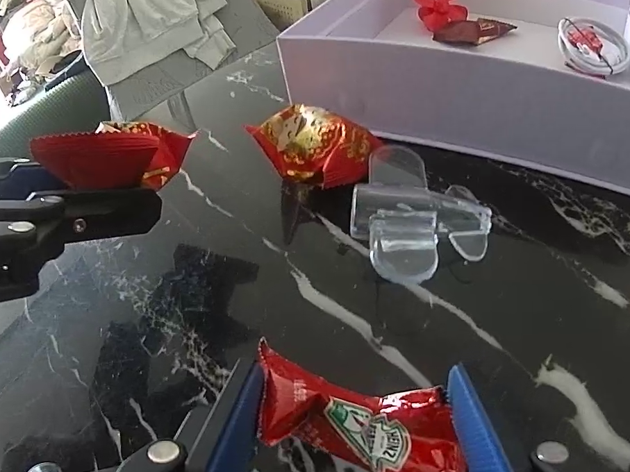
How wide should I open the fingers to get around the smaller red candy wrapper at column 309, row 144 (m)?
0.038 metres.
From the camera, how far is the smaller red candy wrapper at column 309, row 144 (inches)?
7.6 inches.
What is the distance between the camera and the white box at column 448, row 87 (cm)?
19.4 centimetres.
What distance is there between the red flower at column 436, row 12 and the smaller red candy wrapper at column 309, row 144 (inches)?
8.2 inches.
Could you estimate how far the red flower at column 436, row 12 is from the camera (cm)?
30.8 centimetres.
